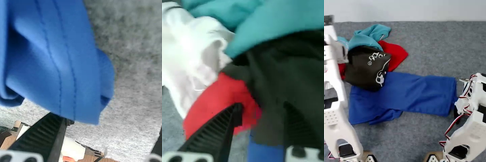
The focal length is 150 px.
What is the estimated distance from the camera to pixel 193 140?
87mm

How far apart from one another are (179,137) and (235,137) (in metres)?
0.083

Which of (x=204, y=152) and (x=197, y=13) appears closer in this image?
(x=204, y=152)

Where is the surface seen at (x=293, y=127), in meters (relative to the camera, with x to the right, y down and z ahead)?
(0.032, 0.029, 0.095)

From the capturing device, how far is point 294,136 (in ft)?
0.286

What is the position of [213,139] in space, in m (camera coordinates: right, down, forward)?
(-0.017, 0.034, 0.089)

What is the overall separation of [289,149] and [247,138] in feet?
0.517

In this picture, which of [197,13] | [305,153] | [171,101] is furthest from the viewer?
[171,101]

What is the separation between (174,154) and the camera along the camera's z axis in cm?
7.5

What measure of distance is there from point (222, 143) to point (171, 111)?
0.551 feet

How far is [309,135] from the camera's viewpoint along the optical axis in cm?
8.7

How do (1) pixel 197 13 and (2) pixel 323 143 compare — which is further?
(1) pixel 197 13

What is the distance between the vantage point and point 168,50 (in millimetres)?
183

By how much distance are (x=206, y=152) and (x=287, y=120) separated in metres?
0.055

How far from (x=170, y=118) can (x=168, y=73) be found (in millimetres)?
81

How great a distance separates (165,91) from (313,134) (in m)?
0.204

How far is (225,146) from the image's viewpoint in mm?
93

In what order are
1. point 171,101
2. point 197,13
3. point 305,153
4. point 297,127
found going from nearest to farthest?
point 305,153, point 297,127, point 197,13, point 171,101

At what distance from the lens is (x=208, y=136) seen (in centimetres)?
9.1

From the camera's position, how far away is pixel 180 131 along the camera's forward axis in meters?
0.230

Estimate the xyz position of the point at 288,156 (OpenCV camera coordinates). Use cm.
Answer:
(2.2, 3.7, 7.3)

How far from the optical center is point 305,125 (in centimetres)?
9.6

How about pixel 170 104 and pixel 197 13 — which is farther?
pixel 170 104
